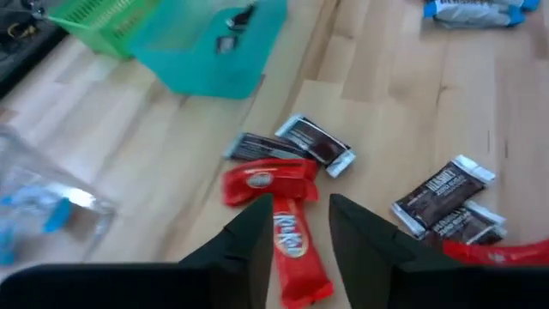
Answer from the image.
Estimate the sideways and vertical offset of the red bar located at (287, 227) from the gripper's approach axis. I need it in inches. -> It's 0.1 inches left and 2.4 inches down in the gripper's frame.
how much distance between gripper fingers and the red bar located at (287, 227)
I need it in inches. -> I'd put it at 3.9 inches.
